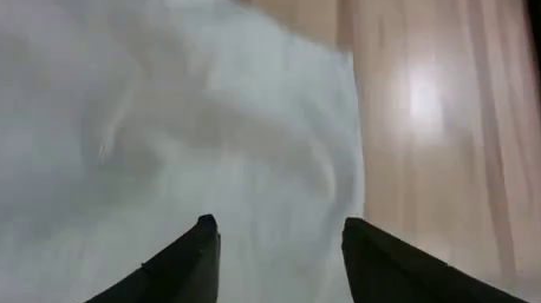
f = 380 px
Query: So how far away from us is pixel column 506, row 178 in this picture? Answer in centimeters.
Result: 44.2cm.
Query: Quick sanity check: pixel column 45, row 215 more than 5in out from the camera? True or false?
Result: True.
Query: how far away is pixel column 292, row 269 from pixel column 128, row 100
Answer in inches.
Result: 6.9in.
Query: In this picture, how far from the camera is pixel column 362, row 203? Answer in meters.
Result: 0.342m.
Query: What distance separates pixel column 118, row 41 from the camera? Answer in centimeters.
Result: 28.2cm.
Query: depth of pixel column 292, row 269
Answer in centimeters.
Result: 29.4cm.
